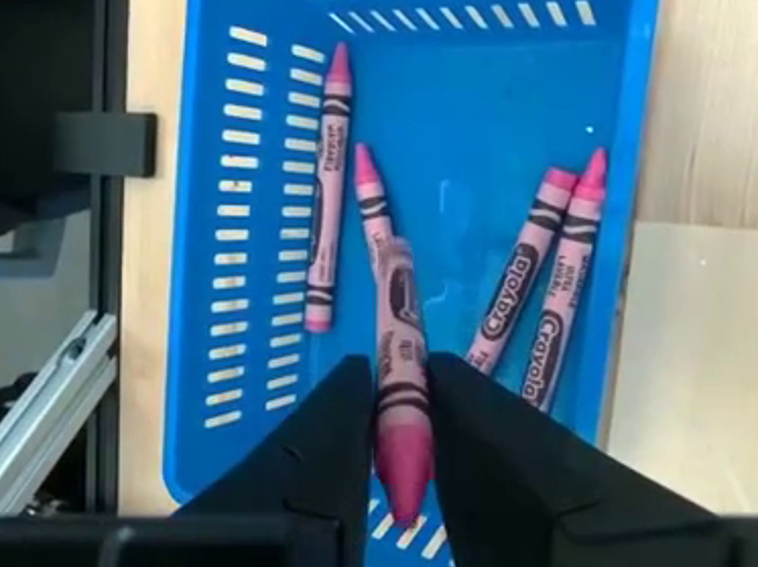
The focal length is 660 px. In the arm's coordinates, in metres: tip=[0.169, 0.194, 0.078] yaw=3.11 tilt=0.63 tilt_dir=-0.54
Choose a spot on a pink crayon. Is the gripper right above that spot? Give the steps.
Pink crayon: pixel (403, 372)
Going straight down, the gripper lands at: (543, 316)
Gap right in the image ~ 0.004 m
Gap up in the image ~ 0.003 m
Image right, in the arm's axes = (cos(yaw), sin(yaw)) = (cos(3.11), sin(3.11)) = (-1.000, 0.032)
Image up, in the arm's axes = (-sin(yaw), cos(yaw)) = (-0.032, -1.000)
Move = gap right * image right + gap up * image up = 0.004 * (-1.000, 0.032) + 0.003 * (-0.032, -1.000) = (-0.004, -0.003) m
Goal = tip + move = (0.169, 0.194) + (-0.004, -0.003) = (0.165, 0.191) m
Length of the move = sqrt((-0.004)**2 + (-0.003)**2) = 0.005 m
Lined up (within 0.02 m)? 0.005 < 0.02, so yes
